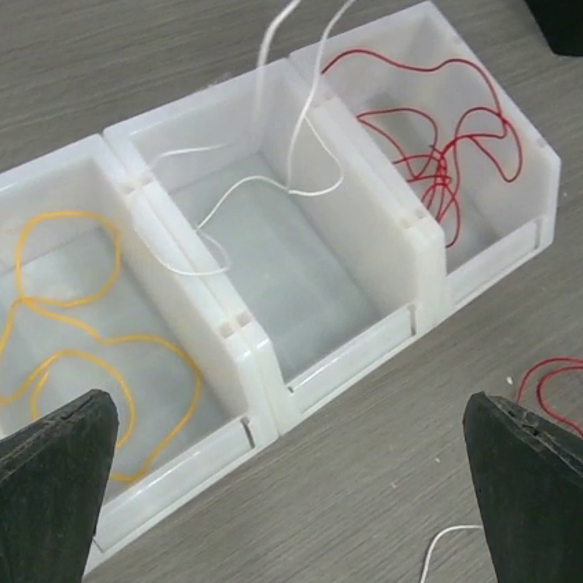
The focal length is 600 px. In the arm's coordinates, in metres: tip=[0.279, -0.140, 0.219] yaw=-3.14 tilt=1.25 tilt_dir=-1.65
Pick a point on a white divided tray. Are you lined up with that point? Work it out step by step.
White divided tray: at (506, 209)
Where the gripper would land, going straight down: (215, 490)
Error right in the image ≈ 0.189 m
Error up in the image ≈ 0.194 m
Image right, in the arm's axes = (cos(yaw), sin(yaw)) = (cos(-3.14), sin(-3.14)) = (-1.000, -0.002)
Image up, in the arm's axes = (-sin(yaw), cos(yaw)) = (0.002, -1.000)
Move = error right × image right + error up × image up = 0.189 × (-1.000, -0.002) + 0.194 × (0.002, -1.000) = (-0.189, -0.194) m
Goal = tip + move = (0.279, -0.140) + (-0.189, -0.194) = (0.090, -0.334) m
Length of the move = √((-0.189)² + (-0.194)²) = 0.271 m
Lined up (within 0.02 m)? 0.271 ≥ 0.02, so no
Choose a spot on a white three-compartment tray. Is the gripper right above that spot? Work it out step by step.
White three-compartment tray: at (345, 281)
Where the gripper would land, going straight down: (215, 490)
Error right in the image ≈ 0.078 m
Error up in the image ≈ 0.138 m
Image right, in the arm's axes = (cos(yaw), sin(yaw)) = (cos(-3.14), sin(-3.14)) = (-1.000, -0.002)
Image up, in the arm's axes = (-sin(yaw), cos(yaw)) = (0.002, -1.000)
Move = error right × image right + error up × image up = 0.078 × (-1.000, -0.002) + 0.138 × (0.002, -1.000) = (-0.078, -0.138) m
Goal = tip + move = (0.279, -0.140) + (-0.078, -0.138) = (0.201, -0.278) m
Length of the move = √((-0.078)² + (-0.138)²) = 0.159 m
Lined up (within 0.02 m)? 0.159 ≥ 0.02, so no
